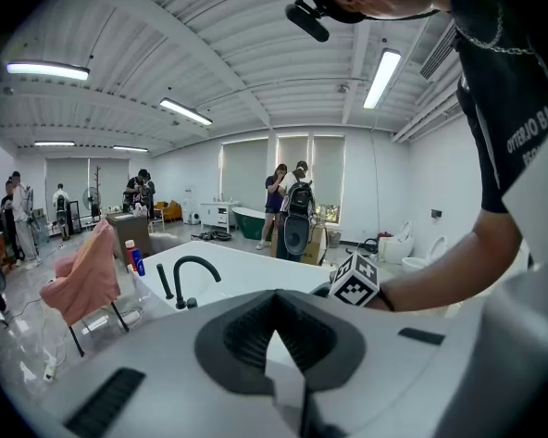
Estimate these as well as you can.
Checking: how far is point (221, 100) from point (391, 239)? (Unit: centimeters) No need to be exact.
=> Estimated: 417 centimeters.
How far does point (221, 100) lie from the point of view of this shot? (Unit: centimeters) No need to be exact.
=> Maybe 213 centimeters.
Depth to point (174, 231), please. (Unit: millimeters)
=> About 3158 millimeters from the camera.
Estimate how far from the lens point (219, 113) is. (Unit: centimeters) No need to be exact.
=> Maybe 262 centimeters.
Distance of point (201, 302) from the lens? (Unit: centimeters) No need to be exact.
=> About 82 centimeters.
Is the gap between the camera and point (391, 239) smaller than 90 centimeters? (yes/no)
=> no
